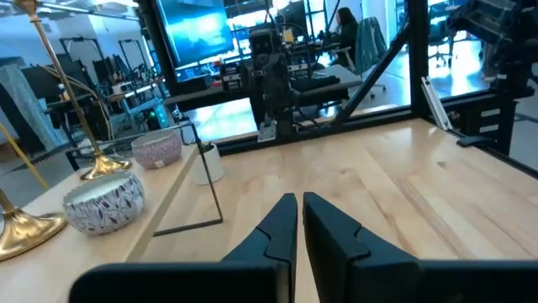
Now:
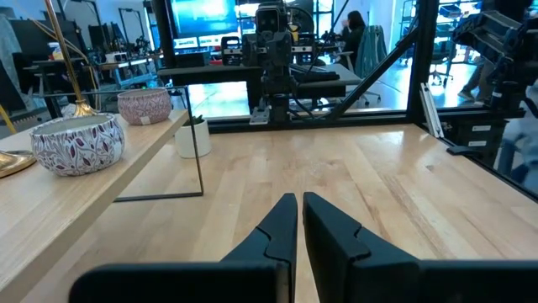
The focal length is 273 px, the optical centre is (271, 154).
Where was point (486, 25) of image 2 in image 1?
[479, 9]
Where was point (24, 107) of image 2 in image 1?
[44, 147]
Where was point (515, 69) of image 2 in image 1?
[516, 49]
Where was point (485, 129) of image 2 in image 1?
[495, 113]
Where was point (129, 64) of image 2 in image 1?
[135, 92]
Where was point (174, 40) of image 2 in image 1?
[175, 68]
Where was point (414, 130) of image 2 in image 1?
[422, 124]
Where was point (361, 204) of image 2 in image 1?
[377, 211]
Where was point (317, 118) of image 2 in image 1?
[323, 126]
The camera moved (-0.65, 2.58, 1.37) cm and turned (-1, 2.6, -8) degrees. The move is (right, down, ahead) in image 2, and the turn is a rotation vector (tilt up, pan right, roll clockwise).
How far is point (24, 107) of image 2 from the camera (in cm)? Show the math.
Match in image 1: (44, 147)
Lens distortion: small
Without the rotation = (44, 147) rotated by (1, -2.6, 8) degrees = (26, 108)
Parallax in x = 26 - 24 = 2 px, too small to triangulate
Depth by eye ~ 381.8 cm
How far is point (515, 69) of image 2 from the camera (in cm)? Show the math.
Match in image 1: (516, 49)
Lens distortion: small
Without the rotation = (516, 49) rotated by (1, -2.6, 8) degrees = (508, 81)
Parallax in y = 81 - 69 = 12 px
Pixels from centre = 81 - 154 = -73 px
Depth = (focal length * move down - pixels from centre * move ahead) / parallax = (273 * 2.58 - (-73) * 1.37) / 12 = (704.34 - (-100.01)) / 12 = 804.35 / 12 = 67.0 cm
